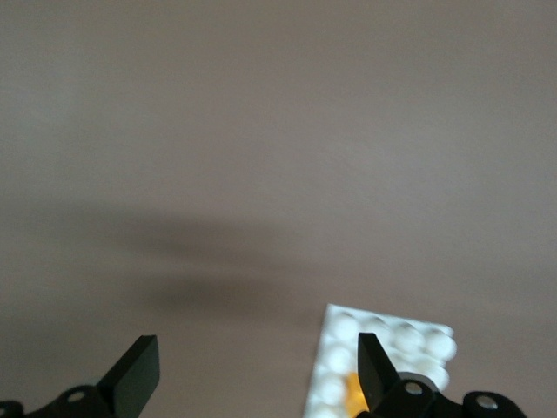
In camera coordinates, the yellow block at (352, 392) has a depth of 333 mm.
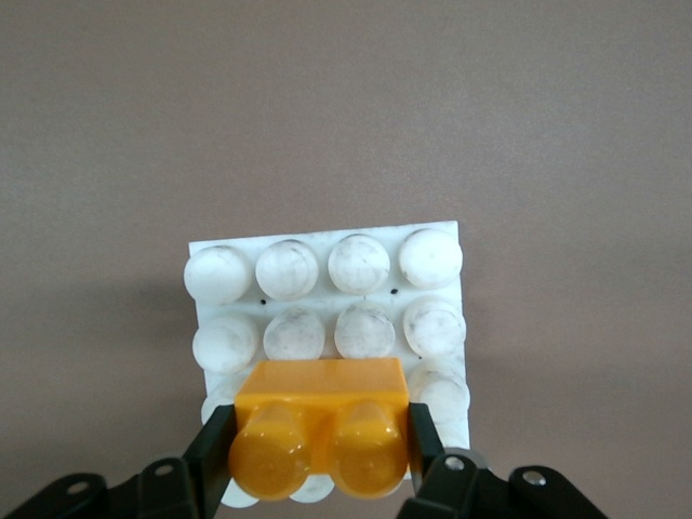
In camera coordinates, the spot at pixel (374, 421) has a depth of 132 mm.
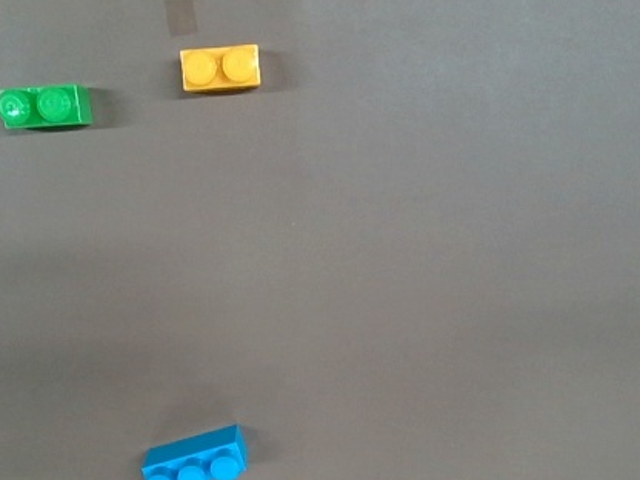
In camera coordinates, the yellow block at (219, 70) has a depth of 483 mm.
